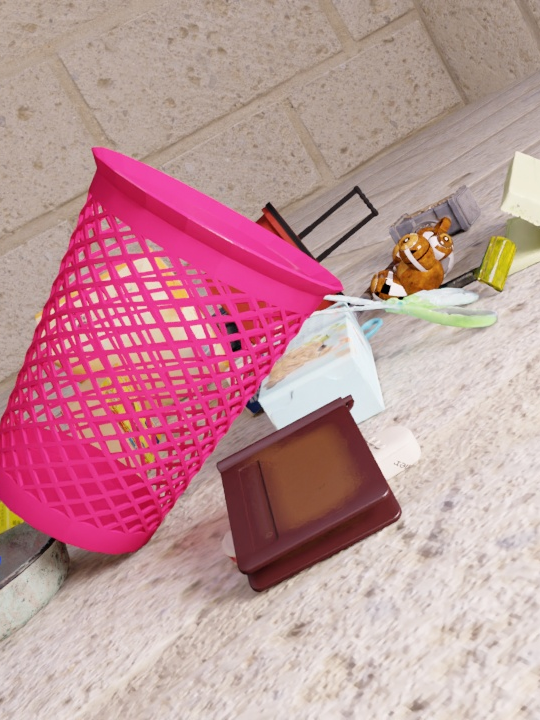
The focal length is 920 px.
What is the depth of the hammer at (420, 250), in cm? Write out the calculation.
Edges: (465, 186), (363, 297)
True size across the view ~ 16.6 cm
Size in pixels = sqrt((465 - 363)**2 + (297 - 186)**2) = 151 px
Depth = focal length * true size / size in pixels = 920 * 16.6 / 151 = 101.1 cm
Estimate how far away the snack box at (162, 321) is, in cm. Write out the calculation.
Edges: (55, 302), (230, 384)
True size across the view ~ 21.1 cm
Size in pixels = sqrt((230 - 55)**2 + (384 - 302)**2) = 193 px
Depth = focal length * true size / size in pixels = 920 * 21.1 / 193 = 100.6 cm
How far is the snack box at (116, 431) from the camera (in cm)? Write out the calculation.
Edges: (74, 357), (144, 464)
True size across the view ~ 12.3 cm
Size in pixels = sqrt((144 - 74)**2 + (464 - 357)**2) = 128 px
Depth = focal length * true size / size in pixels = 920 * 12.3 / 128 = 88.4 cm
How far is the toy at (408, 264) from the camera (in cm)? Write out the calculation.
Edges: (370, 284), (453, 246)
True size across the view ~ 8.9 cm
Size in pixels = sqrt((453 - 370)**2 + (284 - 246)**2) = 91 px
Depth = focal length * true size / size in pixels = 920 * 8.9 / 91 = 90.0 cm
